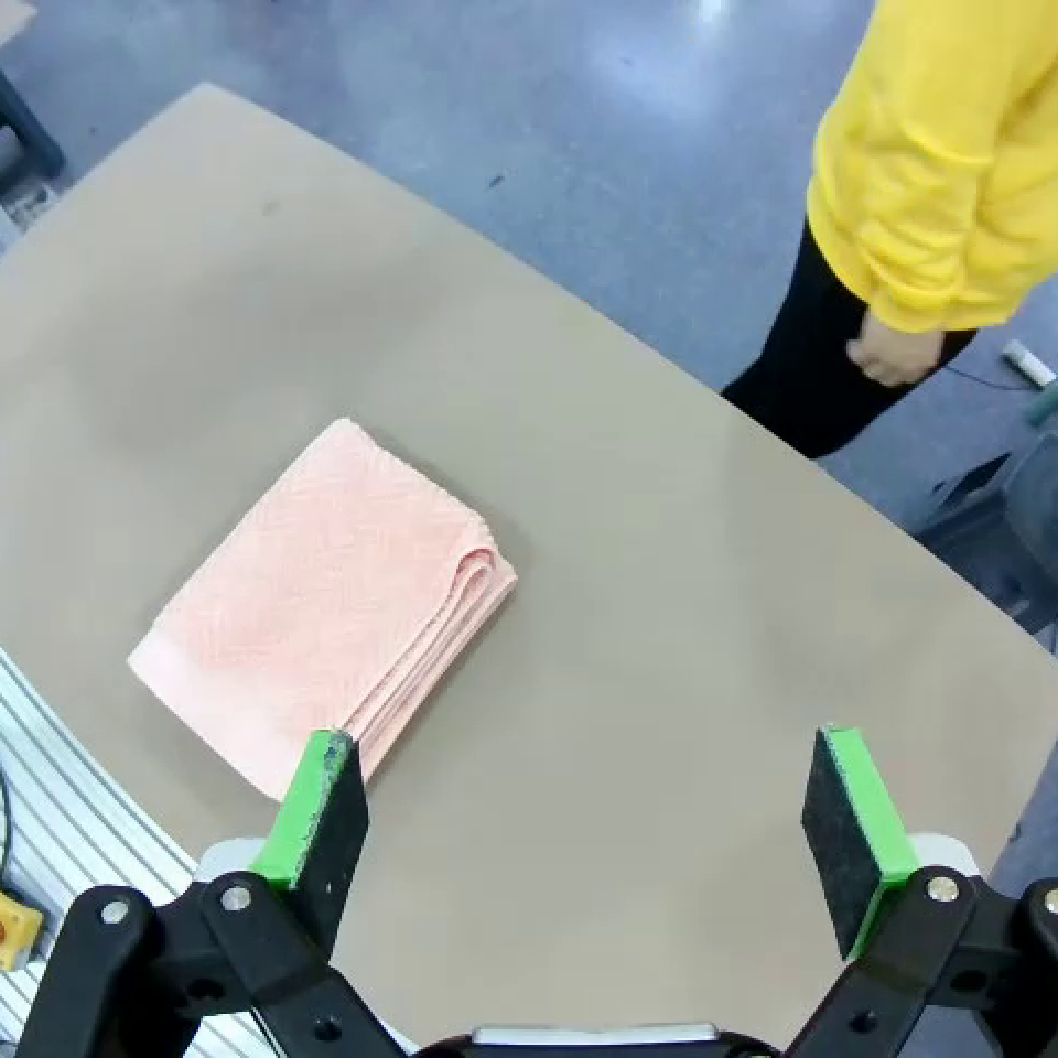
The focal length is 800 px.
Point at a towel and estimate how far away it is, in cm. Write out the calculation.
Position in the image: (329, 602)
Opposite edges: (231, 533), (422, 700)
Size in the image = √((422 - 231)² + (700 - 533)²) = 254 px
Actual size ≈ 19.9 cm
Depth = focal length · actual size / size in the image = 800 · 19.9 / 254 = 62.7 cm
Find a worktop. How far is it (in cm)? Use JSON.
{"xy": [730, 640], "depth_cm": 64.8}
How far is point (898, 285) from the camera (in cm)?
62.6
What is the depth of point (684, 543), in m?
0.670
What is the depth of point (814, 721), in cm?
63.2
